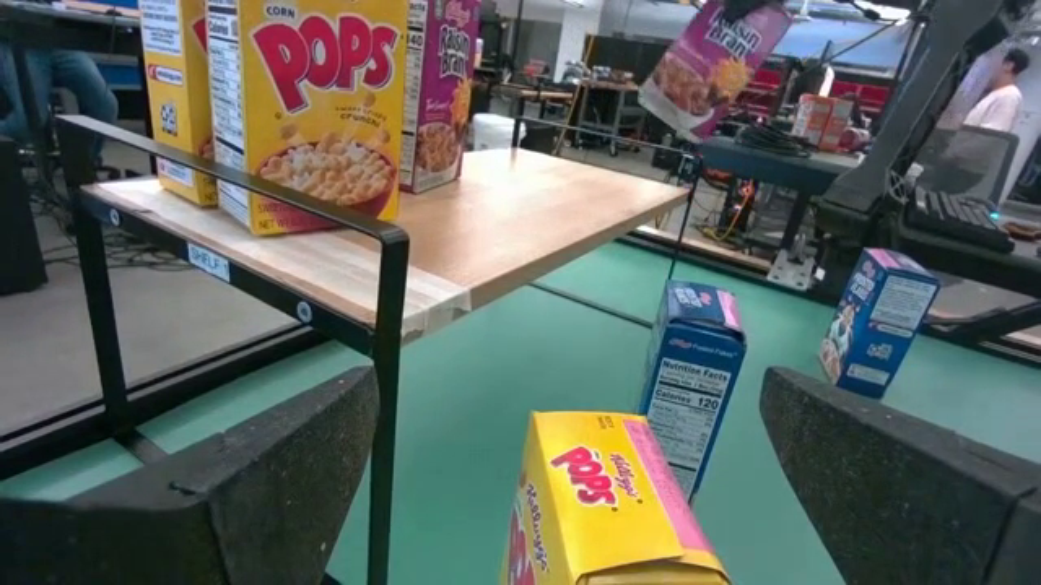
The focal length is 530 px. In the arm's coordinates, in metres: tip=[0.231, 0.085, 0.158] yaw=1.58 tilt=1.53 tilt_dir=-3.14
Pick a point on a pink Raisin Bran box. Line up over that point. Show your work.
Pink Raisin Bran box: at (428, 147)
Going straight down, the gripper lands: below the picture
Offset right in the picture ≈ -0.074 m
Offset up in the picture ≈ 0.247 m
Picture right, in the arm's axes = (cos(yaw), sin(yaw)) = (cos(1.58), sin(1.58)) = (-0.009, 1.000)
Picture up, in the arm's axes = (-sin(yaw), cos(yaw)) = (-1.000, -0.009)
Move = offset right × picture right + offset up × picture up = -0.074 × (-0.009, 1.000) + 0.247 × (-1.000, -0.009) = (-0.246, -0.076) m
Goal = tip + move = (0.231, 0.085) + (-0.246, -0.076) = (-0.015, 0.009) m
Length of the move = √((-0.246)² + (-0.076)²) = 0.257 m
Lined up before moving (within 0.02 m)? 0.257 ≥ 0.02, so no
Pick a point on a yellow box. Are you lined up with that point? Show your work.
Yellow box: at (174, 111)
Going straight down, the gripper lands: below the picture
Offset right in the picture ≈ -0.178 m
Offset up in the picture ≈ 0.160 m
Picture right, in the arm's axes = (cos(yaw), sin(yaw)) = (cos(1.58), sin(1.58)) = (-0.009, 1.000)
Picture up, in the arm's axes = (-sin(yaw), cos(yaw)) = (-1.000, -0.009)
Move = offset right × picture right + offset up × picture up = -0.178 × (-0.009, 1.000) + 0.160 × (-1.000, -0.009) = (-0.158, -0.179) m
Goal = tip + move = (0.231, 0.085) + (-0.158, -0.179) = (0.073, -0.094) m
Length of the move = √((-0.158)² + (-0.179)²) = 0.239 m
Lined up (within 0.02 m)? 0.239 ≥ 0.02, so no
